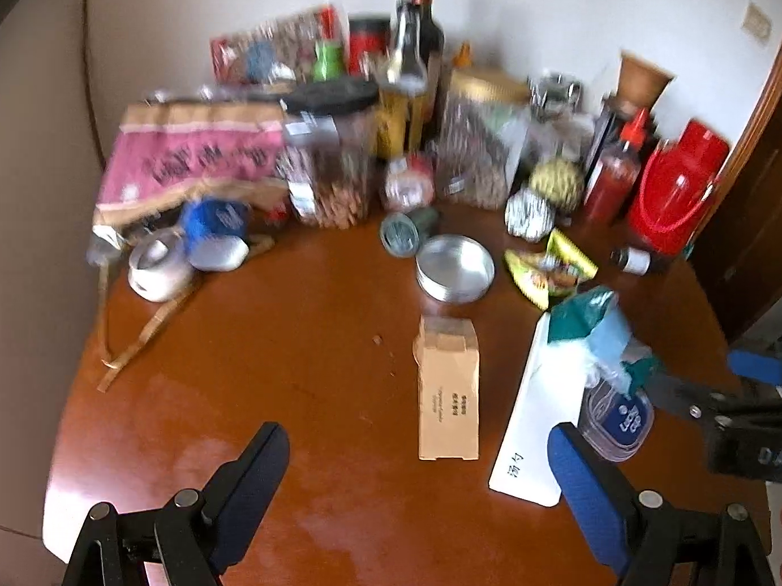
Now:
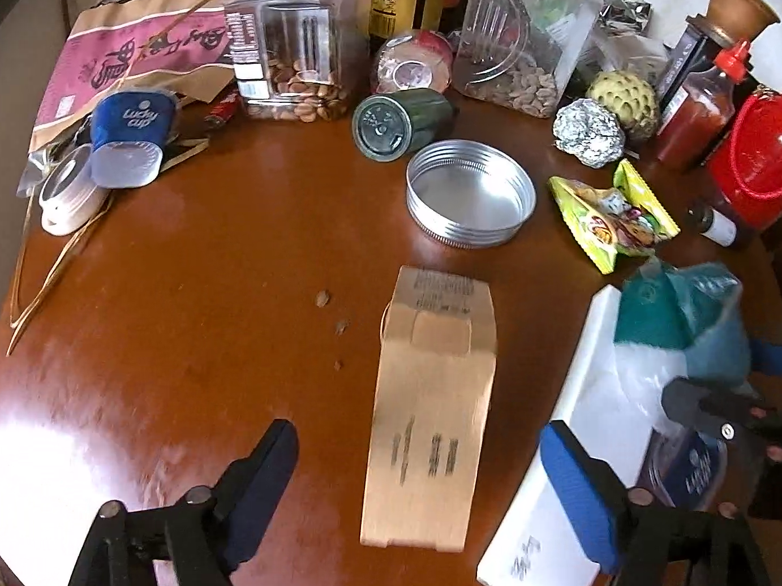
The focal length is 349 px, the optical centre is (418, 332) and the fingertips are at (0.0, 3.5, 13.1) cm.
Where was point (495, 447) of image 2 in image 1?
[488, 413]
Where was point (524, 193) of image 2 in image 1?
[488, 266]
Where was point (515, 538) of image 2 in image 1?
[508, 457]
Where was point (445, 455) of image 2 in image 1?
[460, 405]
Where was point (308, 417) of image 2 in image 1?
[377, 406]
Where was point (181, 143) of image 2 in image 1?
[250, 238]
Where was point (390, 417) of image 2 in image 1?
[430, 388]
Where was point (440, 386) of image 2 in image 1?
[453, 370]
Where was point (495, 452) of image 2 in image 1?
[488, 417]
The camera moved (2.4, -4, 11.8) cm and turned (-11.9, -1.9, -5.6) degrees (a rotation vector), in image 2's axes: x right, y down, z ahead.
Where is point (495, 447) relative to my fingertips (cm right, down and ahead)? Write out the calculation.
Match in image 1: (488, 413)
Lens distortion: small
Corrected for the turn = (488, 413) rotated by (11.9, 1.9, 5.6) degrees = (493, 346)
Disparity in y = 346 − 447 = -101 px
Pixels from centre = 346 − 332 = 14 px
Depth = (focal length × move down − pixels from centre × move ahead) ÷ disparity = (349 × (-4) − 14 × 11.8) ÷ (-101) = (-1396 − 165.2) ÷ (-101) = -1561.2 ÷ (-101) = 15.5 cm
Right of the camera ≈ 3.6 cm
Down from the camera ≈ 5.4 cm
From the fingertips = (right, down, depth) − fingertips = (3.6, 5.4, 15.5) − (0.0, 3.5, 13.1) = (3.6, 1.9, 2.4) cm
Would the fingertips close on that exact spot? no
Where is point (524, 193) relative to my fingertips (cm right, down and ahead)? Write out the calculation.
Match in image 1: (488, 266)
Lens distortion: too large to triangulate
Depth ≈ 18.1 cm
Right of the camera ≈ 6.1 cm
Down from the camera ≈ -7.9 cm
From the fingertips = (right, down, depth) − fingertips = (6.1, -7.9, 18.1) − (0.0, 3.5, 13.1) = (6.1, -11.4, 5.0) cm
Would the fingertips close on that exact spot? no
